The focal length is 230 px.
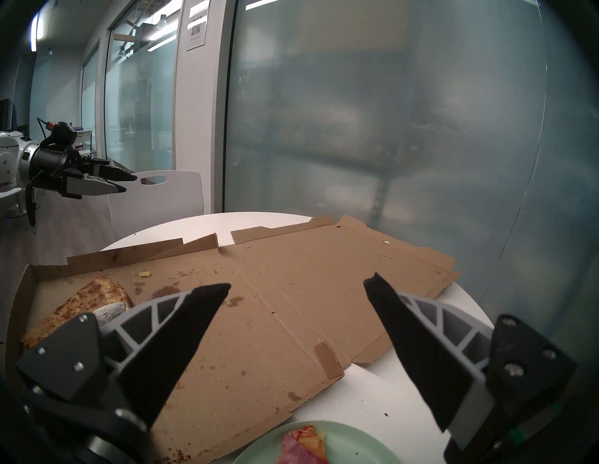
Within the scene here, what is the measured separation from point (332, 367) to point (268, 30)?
127.8 centimetres

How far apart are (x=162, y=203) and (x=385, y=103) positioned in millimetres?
1058

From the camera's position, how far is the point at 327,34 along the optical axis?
2.605ft

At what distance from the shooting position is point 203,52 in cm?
110.3

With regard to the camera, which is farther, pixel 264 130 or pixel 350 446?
pixel 264 130

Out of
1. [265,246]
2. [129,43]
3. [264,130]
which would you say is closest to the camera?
[265,246]

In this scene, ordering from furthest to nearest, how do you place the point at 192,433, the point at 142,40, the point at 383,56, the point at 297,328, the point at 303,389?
the point at 142,40
the point at 383,56
the point at 297,328
the point at 303,389
the point at 192,433

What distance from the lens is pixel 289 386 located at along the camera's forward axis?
0.897ft

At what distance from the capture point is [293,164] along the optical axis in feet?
3.467

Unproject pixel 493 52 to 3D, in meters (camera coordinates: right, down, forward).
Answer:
(0.576, -0.512, 0.487)

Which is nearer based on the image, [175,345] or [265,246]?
[175,345]

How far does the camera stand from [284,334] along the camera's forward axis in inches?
13.91

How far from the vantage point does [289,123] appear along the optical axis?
39.74 inches

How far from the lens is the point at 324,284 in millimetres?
488

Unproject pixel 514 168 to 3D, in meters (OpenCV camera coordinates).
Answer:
(0.628, -0.169, 0.545)

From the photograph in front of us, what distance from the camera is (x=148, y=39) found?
5.907 feet

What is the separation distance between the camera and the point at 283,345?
0.334 meters

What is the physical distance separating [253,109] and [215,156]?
353 millimetres

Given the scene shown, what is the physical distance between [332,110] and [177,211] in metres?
0.877

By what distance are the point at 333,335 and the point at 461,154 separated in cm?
66.0

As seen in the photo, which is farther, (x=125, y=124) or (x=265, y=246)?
(x=125, y=124)

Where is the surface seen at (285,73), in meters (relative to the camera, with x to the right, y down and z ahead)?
(-0.048, -0.680, 0.948)

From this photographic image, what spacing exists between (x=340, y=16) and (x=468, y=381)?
1.099 metres
